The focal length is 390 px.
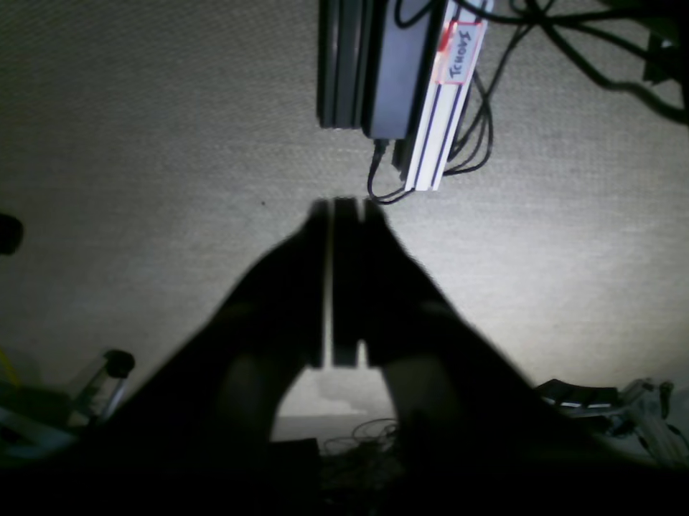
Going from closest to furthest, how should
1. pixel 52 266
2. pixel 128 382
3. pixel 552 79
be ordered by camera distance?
pixel 552 79
pixel 52 266
pixel 128 382

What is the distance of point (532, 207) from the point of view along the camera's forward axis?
80.6 centimetres

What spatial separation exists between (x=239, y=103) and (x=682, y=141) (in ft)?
2.629

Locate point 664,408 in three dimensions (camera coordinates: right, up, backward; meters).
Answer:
(1.312, -0.617, -1.571)

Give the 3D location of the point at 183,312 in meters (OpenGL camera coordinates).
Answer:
(-0.394, -0.133, -0.954)

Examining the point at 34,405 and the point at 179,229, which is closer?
the point at 179,229

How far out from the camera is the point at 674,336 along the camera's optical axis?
126.1 centimetres

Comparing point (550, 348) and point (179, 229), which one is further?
point (550, 348)

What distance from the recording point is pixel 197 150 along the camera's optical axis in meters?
0.652

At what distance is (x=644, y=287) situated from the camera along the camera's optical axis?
1048 millimetres

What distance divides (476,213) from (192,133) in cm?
55.4

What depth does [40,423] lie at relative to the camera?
117.5cm

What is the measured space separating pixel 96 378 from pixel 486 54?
1.275 m

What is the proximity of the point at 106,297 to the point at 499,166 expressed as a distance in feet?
2.920

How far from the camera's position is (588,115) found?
0.666 m

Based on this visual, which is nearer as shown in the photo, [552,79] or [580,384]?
[552,79]

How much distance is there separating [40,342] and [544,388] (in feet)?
5.294

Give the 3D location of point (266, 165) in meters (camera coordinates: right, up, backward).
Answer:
(-0.136, 0.161, -0.683)

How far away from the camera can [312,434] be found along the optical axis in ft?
5.216

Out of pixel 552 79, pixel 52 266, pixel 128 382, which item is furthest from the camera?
pixel 128 382

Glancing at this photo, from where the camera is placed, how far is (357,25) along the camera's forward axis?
497 mm

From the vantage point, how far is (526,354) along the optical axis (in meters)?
1.260

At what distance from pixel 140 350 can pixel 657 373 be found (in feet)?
5.896
